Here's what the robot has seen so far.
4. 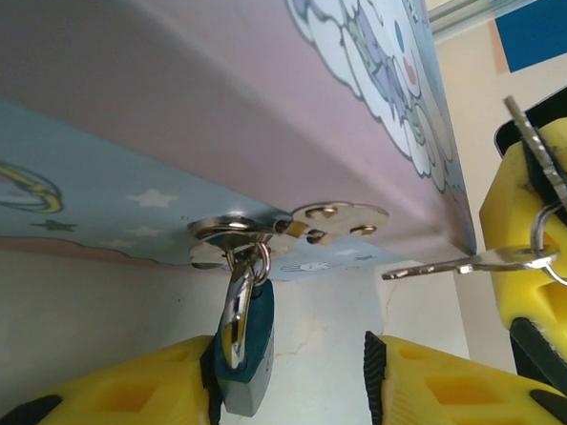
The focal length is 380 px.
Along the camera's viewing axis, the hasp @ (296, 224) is 71 millimetres out.
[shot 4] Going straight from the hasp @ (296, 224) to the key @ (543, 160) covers 46 millimetres.
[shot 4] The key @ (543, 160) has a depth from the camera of 66 millimetres.
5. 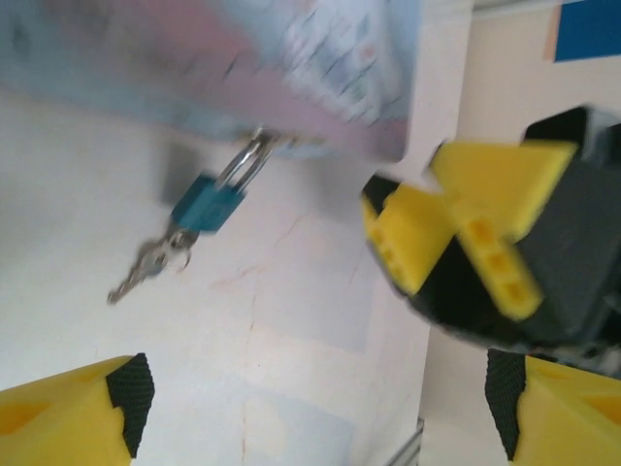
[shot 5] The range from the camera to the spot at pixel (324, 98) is 136 millimetres.
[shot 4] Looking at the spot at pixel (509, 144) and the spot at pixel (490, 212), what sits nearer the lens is the spot at pixel (490, 212).
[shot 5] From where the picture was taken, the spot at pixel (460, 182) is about 126 millimetres away.
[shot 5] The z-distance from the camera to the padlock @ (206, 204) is 160 millimetres.
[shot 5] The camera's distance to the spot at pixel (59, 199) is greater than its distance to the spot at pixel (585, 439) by 70 millimetres.
